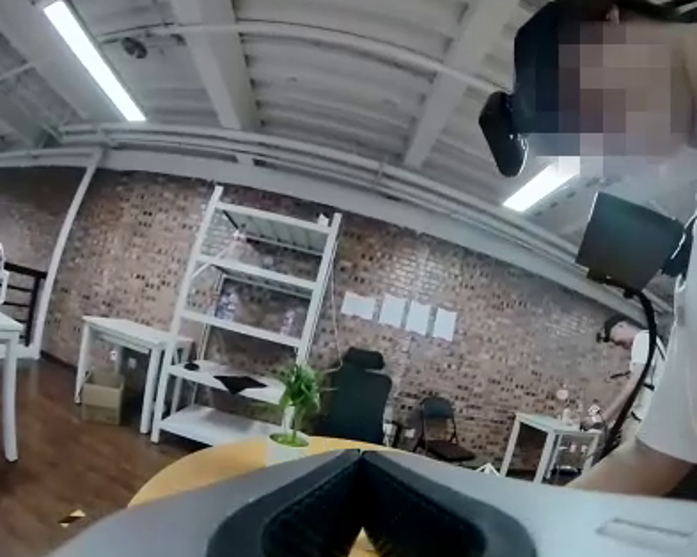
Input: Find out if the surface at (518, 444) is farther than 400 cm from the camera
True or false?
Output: false
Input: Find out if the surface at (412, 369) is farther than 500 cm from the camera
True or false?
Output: false
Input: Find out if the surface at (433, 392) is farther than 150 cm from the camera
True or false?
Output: true
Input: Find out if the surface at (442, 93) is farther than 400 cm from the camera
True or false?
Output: false
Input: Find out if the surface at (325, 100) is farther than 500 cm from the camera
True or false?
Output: false
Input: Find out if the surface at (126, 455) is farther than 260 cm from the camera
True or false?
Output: false
